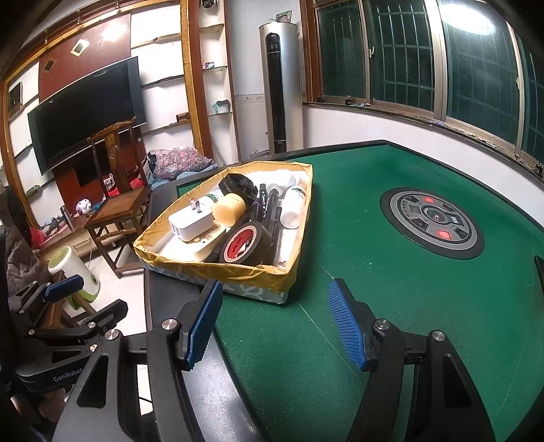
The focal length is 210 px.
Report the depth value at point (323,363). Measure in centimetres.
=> 14.7 cm
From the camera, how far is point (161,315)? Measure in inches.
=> 7.3 in
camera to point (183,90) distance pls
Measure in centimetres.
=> 151.6 cm
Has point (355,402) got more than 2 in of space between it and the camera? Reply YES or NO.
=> YES
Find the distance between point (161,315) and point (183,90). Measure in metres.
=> 2.069 m
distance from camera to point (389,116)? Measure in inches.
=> 47.2 in
